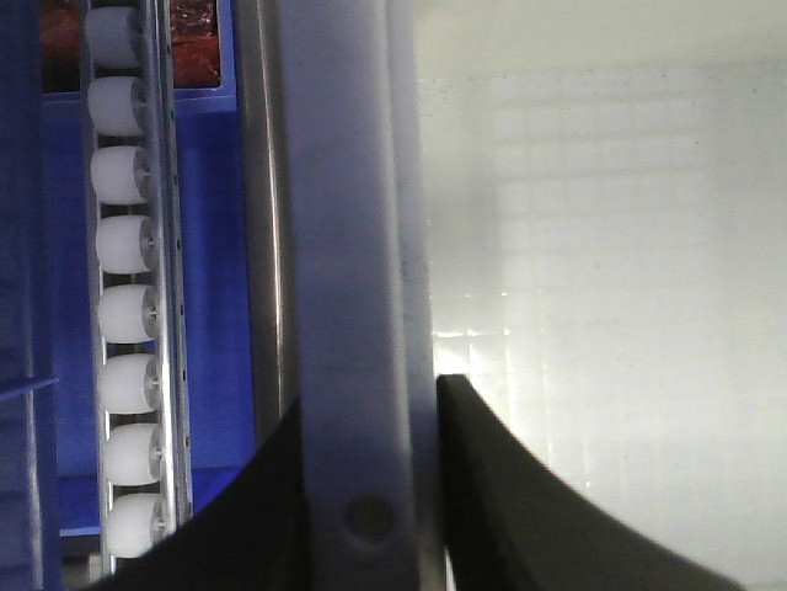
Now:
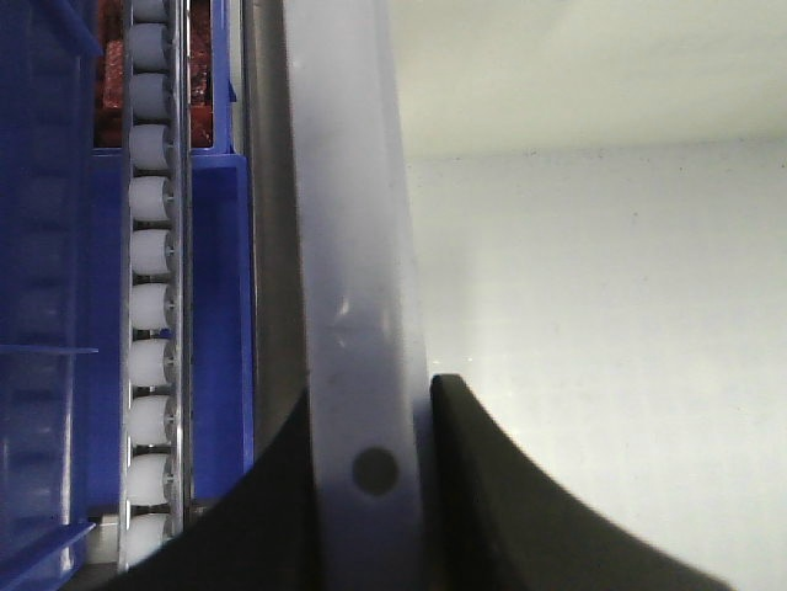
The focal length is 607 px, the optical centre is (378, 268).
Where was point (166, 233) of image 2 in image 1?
[142, 220]
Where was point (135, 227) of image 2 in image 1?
[104, 212]
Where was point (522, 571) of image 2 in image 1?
on the gripper
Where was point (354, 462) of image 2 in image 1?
moved
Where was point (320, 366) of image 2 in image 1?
moved
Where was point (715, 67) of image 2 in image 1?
out of view
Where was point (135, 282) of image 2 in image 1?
[107, 283]
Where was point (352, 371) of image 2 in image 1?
moved
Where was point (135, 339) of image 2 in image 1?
[111, 355]
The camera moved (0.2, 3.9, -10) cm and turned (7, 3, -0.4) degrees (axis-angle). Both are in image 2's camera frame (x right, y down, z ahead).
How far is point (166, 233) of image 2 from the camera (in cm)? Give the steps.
Match in image 1: (142, 220)
Lens distortion: small
Corrected for the turn = (142, 220) rotated by (-7, -3, 0.4) degrees = (105, 292)
Parallax in x = 105 - 166 = -61 px
Pixels from centre = 105 - 378 = -273 px
Depth = (focal length * move right - pixels from centre * move ahead) / parallax = (607 * 0.2 - (-273) * (-10)) / (-61) = (121.4 - 2730) / (-61) = -2608.6 / (-61) = 42.8 cm
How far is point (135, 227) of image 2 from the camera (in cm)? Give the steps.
Match in image 1: (104, 212)
Lens distortion: small
Corrected for the turn = (104, 212) rotated by (-7, -3, 0.4) degrees = (66, 284)
Parallax in x = 66 - 135 = -69 px
Pixels from centre = 66 - 378 = -312 px
Depth = (focal length * move right - pixels from centre * move ahead) / parallax = (607 * 0.2 - (-312) * (-10)) / (-69) = (121.4 - 3120) / (-69) = -2998.6 / (-69) = 43.5 cm
